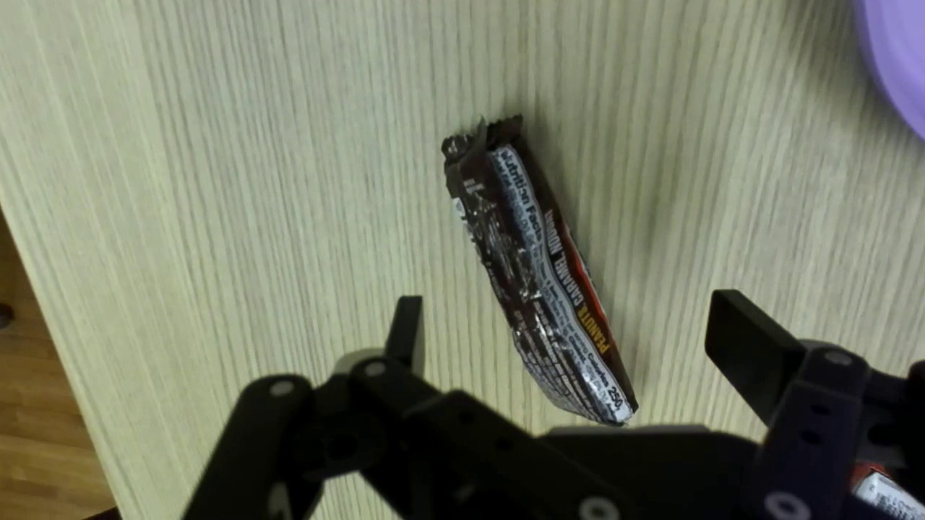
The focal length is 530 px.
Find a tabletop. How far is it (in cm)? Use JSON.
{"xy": [252, 181], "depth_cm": 21.9}
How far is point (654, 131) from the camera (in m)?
0.182
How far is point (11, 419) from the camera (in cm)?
144.7
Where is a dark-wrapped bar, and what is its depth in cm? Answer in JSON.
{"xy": [535, 275], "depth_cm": 18.2}
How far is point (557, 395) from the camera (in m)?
0.202
